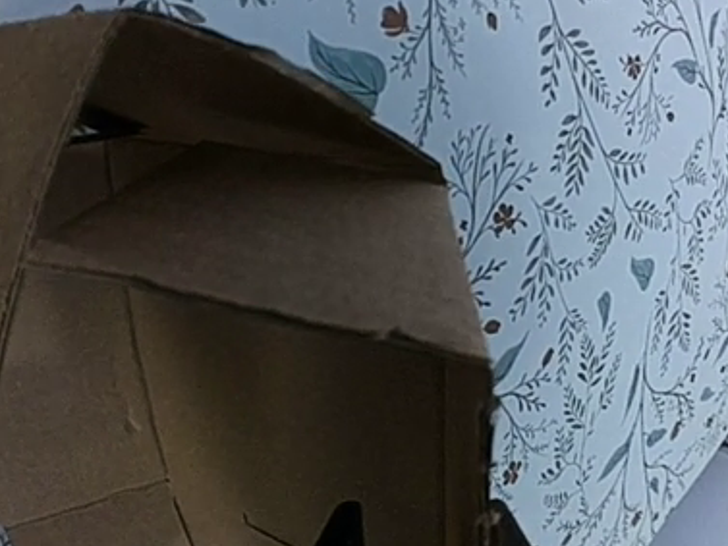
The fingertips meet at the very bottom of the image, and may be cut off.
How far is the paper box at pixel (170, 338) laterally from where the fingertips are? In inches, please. 2.4in to the left.
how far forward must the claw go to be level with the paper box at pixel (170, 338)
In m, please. Roughly 0.060m ahead of the tips.
